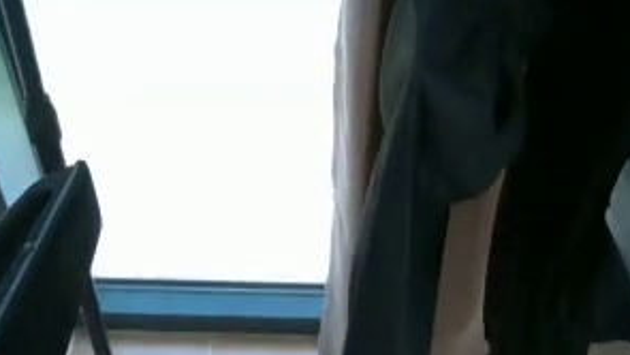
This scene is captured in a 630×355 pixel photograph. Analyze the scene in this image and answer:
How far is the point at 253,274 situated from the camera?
1525 millimetres

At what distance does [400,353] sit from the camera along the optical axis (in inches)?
26.28

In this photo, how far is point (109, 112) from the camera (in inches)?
50.31

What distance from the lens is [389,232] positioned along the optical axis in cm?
60.0

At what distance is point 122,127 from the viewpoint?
51.12 inches

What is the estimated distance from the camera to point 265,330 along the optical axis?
1.54 m

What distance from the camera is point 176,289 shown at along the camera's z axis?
1576mm

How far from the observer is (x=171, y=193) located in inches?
54.96
